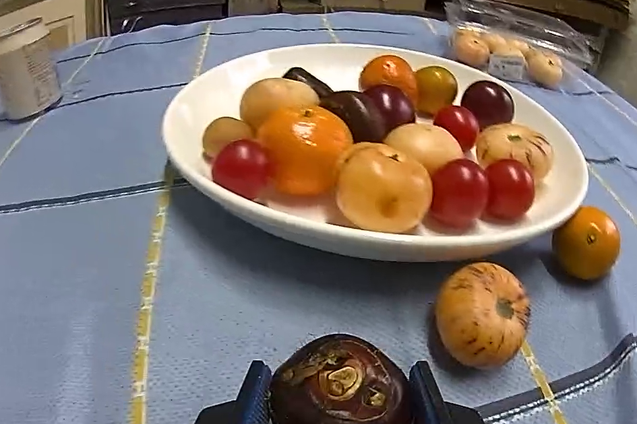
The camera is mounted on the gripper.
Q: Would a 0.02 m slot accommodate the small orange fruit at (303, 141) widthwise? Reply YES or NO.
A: NO
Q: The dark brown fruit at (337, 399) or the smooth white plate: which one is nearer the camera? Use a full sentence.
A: Of the two, the dark brown fruit at (337, 399) and the smooth white plate, the one nearest the camera is the dark brown fruit.
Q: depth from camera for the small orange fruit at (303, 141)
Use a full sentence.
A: Along the camera's viewing axis, the small orange fruit at (303, 141) is 0.181 m out.
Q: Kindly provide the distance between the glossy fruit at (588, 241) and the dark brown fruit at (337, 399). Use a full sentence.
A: As the crow flies, the glossy fruit at (588, 241) to the dark brown fruit at (337, 399) is 0.148 m.
